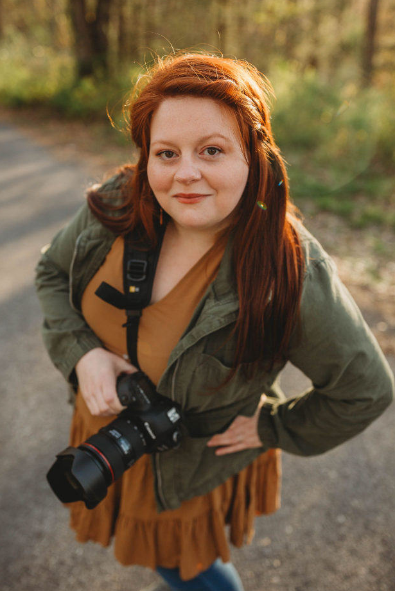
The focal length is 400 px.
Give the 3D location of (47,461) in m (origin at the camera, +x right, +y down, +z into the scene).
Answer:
(-0.91, 1.01, 2.45)

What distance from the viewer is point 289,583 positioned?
1.97 meters

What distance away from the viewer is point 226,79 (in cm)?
101

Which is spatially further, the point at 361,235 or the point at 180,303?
the point at 361,235

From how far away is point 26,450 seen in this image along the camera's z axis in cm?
250

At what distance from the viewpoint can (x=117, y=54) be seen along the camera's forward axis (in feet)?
40.4

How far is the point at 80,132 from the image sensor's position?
31.7 feet

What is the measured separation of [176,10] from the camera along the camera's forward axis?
14.6m

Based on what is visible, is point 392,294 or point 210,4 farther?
point 210,4

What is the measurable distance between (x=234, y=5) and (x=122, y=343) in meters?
16.3

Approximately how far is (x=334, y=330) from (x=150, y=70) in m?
0.95

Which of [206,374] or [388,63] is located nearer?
[206,374]

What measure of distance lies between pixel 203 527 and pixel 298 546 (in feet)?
3.08

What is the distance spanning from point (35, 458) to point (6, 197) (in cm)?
467

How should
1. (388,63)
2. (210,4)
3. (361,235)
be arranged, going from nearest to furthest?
(361,235) → (388,63) → (210,4)

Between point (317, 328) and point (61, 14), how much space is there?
28.5m

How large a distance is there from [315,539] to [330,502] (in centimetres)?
24

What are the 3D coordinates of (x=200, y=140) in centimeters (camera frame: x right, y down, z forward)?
(1, -40, 103)

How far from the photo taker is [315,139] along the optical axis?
8050 millimetres

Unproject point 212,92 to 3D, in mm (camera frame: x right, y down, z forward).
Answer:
(38, -508, 1000)

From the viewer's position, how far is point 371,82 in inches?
442

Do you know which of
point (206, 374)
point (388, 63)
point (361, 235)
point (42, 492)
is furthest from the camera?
point (388, 63)

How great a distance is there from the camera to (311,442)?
141cm
